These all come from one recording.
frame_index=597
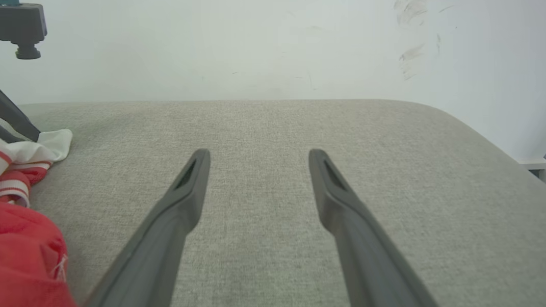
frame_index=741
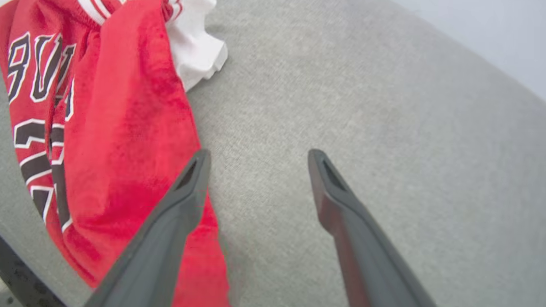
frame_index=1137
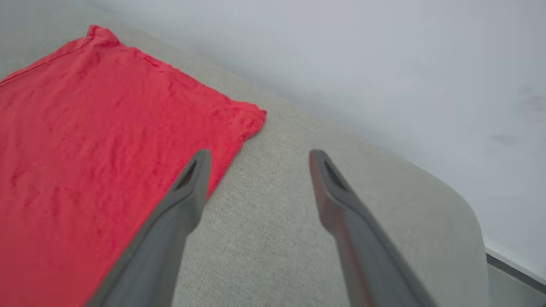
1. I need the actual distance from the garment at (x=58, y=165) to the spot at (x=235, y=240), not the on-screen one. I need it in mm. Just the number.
221
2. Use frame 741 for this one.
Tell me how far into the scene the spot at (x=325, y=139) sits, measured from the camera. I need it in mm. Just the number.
240
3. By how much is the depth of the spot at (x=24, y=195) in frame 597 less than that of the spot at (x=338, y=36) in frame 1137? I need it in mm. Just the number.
306
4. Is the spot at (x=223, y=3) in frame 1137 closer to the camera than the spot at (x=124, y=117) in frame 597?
No
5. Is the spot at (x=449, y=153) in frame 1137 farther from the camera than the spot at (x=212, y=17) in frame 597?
Yes
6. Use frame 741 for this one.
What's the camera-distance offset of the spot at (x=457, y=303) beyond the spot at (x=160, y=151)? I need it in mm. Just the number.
49
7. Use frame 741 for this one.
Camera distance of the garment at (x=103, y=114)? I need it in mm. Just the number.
154
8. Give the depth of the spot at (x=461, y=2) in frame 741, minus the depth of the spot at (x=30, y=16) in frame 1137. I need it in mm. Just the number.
68
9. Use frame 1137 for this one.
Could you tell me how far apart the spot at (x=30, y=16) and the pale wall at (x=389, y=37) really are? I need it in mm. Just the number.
646
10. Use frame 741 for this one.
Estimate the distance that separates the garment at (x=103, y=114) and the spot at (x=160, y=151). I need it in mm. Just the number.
43
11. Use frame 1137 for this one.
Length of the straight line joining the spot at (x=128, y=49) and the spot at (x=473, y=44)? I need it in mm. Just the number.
565
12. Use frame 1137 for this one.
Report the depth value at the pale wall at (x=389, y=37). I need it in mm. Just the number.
440
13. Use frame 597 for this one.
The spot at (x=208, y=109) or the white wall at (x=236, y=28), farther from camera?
white wall at (x=236, y=28)
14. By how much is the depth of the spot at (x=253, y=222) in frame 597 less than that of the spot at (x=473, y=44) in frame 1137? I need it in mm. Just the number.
214
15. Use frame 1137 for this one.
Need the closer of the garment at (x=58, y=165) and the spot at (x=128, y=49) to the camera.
garment at (x=58, y=165)
